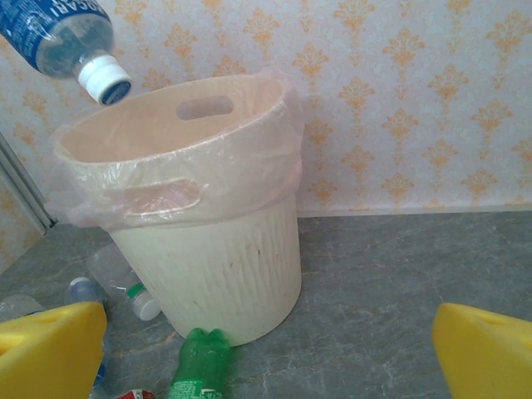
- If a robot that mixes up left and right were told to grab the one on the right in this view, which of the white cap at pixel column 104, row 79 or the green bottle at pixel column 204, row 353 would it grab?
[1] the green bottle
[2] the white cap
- [2] the white cap
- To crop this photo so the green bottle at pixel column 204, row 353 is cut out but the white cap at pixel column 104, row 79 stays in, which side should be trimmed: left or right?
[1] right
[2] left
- [1] right
